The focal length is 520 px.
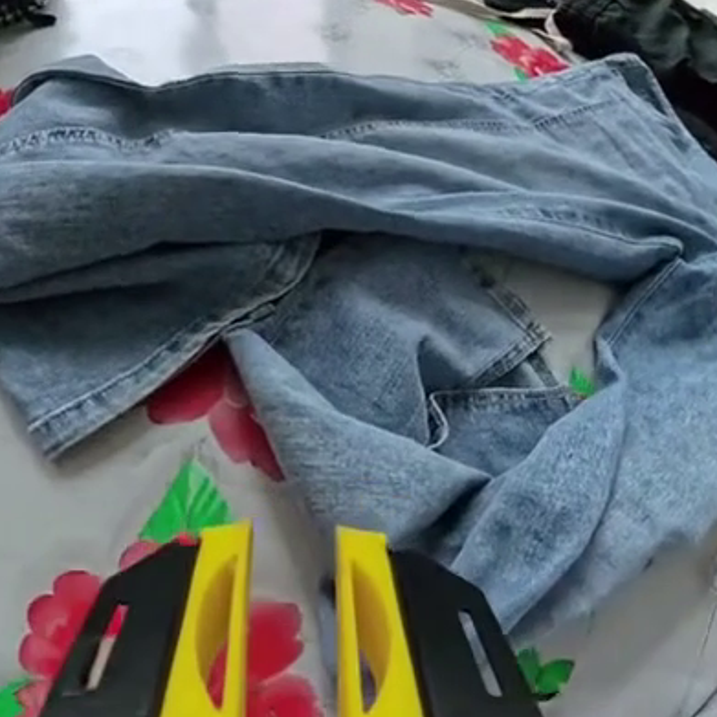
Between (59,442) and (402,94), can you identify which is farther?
(402,94)

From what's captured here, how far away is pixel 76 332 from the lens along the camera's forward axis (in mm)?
415

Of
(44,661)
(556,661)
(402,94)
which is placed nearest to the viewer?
(44,661)

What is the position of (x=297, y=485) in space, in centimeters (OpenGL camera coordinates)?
(-4.5, -9.3, -37.3)

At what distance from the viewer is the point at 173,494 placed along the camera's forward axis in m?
0.39

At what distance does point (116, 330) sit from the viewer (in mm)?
425

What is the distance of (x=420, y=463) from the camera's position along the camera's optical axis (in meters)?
0.37

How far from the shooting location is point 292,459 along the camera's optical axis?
0.38m

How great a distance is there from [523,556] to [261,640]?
0.693 feet

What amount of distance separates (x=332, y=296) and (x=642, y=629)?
0.48 m

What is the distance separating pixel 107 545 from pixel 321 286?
307 mm

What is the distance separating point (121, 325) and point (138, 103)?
282 mm

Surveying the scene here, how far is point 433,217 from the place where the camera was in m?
0.54

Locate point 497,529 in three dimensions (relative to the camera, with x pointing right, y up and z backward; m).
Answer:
(0.101, -0.115, -0.342)

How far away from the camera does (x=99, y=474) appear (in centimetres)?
37.6

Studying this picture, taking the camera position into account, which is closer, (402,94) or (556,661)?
(556,661)

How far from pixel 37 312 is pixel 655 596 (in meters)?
0.70

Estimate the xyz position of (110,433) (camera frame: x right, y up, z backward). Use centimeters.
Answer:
(-20.6, -5.3, -39.6)

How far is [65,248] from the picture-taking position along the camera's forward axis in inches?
15.15

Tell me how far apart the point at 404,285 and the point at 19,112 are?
435mm

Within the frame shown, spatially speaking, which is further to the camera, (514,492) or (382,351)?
(382,351)

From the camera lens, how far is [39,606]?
1.016 ft

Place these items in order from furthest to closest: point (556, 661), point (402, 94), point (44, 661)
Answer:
point (402, 94), point (556, 661), point (44, 661)
